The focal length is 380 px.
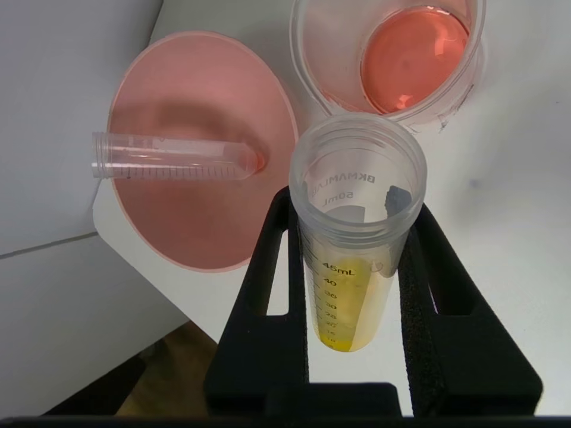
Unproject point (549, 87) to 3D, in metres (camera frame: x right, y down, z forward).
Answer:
(0.157, -0.075, 0.214)

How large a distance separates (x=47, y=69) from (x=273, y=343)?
299 millimetres

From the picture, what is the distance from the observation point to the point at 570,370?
236mm

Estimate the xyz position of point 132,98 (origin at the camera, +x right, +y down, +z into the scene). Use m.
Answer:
(-0.105, -0.079, 0.271)

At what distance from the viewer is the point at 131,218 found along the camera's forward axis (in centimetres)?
27.8

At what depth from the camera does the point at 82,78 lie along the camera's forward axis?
0.311m

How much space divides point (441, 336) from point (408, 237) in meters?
0.036

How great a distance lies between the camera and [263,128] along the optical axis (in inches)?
11.70

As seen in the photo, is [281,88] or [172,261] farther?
[172,261]

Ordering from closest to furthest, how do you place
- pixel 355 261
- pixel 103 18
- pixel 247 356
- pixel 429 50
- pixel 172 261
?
pixel 247 356
pixel 355 261
pixel 429 50
pixel 172 261
pixel 103 18

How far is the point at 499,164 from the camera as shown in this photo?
0.767 feet

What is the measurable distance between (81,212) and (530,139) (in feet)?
1.308

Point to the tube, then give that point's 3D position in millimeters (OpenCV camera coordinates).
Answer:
(348,285), at (19, 21, 114)

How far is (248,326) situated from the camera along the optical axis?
0.253 feet

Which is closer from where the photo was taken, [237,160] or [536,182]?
[536,182]

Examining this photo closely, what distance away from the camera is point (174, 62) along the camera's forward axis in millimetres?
257

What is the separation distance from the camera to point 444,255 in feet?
0.295

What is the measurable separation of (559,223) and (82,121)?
0.368 metres
